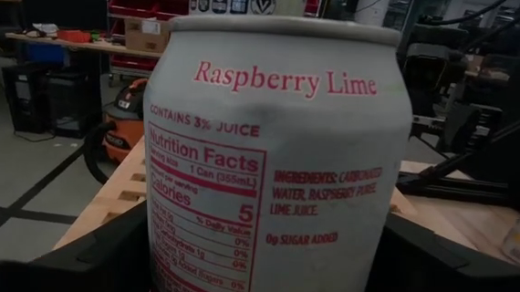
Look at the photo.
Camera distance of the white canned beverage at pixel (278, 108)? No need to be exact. 5 cm
